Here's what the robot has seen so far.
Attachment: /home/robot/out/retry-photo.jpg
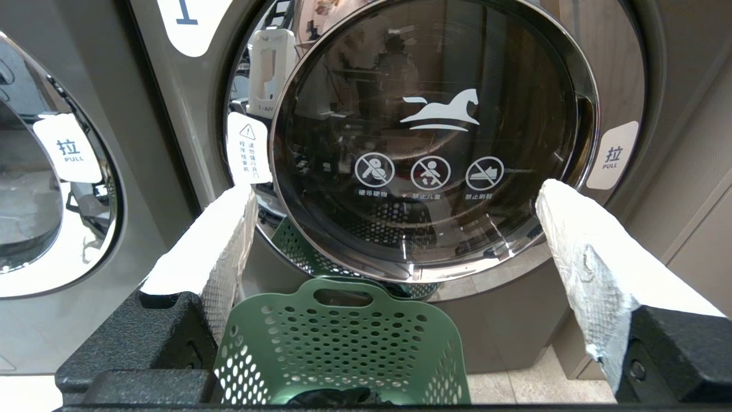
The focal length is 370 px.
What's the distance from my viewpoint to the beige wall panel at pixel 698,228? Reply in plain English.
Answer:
As far as I can tell, the beige wall panel at pixel 698,228 is 57.3 cm from the camera.
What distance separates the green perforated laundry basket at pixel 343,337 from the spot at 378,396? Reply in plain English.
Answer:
Between the green perforated laundry basket at pixel 343,337 and the spot at 378,396, the distance is 16.0 cm.
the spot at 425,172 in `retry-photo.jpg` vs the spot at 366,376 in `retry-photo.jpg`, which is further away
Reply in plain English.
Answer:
From the camera's viewpoint, the farther of the spot at 425,172 in `retry-photo.jpg` and the spot at 366,376 in `retry-photo.jpg` is the spot at 366,376 in `retry-photo.jpg`.
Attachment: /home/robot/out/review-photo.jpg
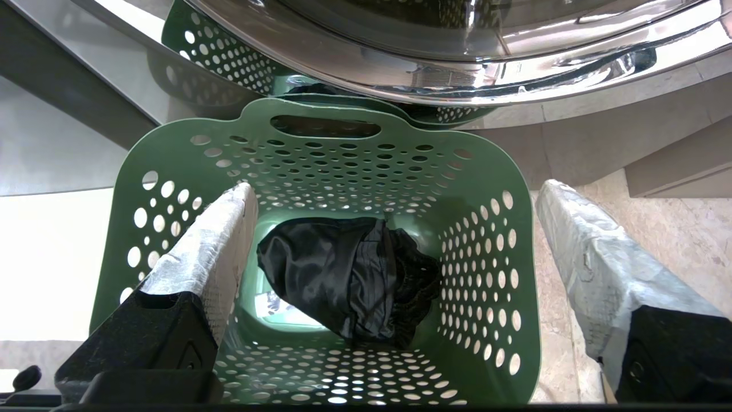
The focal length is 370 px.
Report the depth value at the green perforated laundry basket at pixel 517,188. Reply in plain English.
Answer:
The range from the camera to the green perforated laundry basket at pixel 517,188 is 35.2 cm.
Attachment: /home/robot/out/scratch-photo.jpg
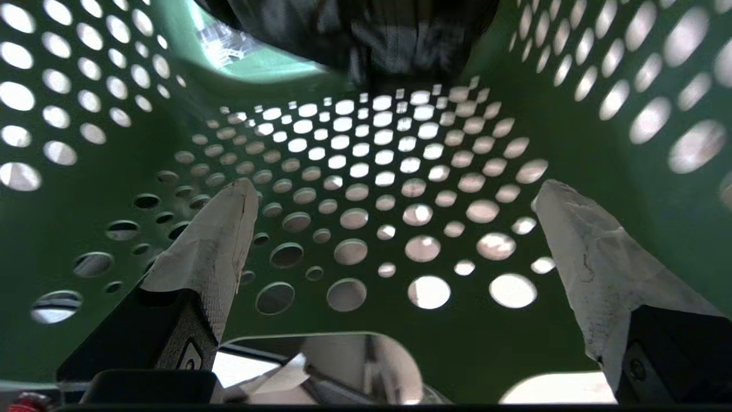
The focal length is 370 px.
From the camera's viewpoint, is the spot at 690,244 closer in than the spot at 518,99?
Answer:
yes
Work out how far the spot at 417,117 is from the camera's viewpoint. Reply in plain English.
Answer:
The spot at 417,117 appears at a camera distance of 33.8 cm.
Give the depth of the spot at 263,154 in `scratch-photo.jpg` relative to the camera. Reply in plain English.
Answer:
The estimated depth of the spot at 263,154 in `scratch-photo.jpg` from the camera is 32.8 cm.
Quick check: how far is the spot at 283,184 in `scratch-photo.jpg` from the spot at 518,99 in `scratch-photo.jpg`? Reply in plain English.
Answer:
distance from the spot at 283,184 in `scratch-photo.jpg` to the spot at 518,99 in `scratch-photo.jpg` is roughly 19.7 cm
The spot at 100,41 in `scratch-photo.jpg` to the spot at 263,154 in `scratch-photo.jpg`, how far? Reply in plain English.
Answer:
The vector from the spot at 100,41 in `scratch-photo.jpg` to the spot at 263,154 in `scratch-photo.jpg` has a length of 14.8 cm.
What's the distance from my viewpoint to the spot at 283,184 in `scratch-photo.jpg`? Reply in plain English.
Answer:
Measured from the camera, the spot at 283,184 in `scratch-photo.jpg` is 28.4 cm away.
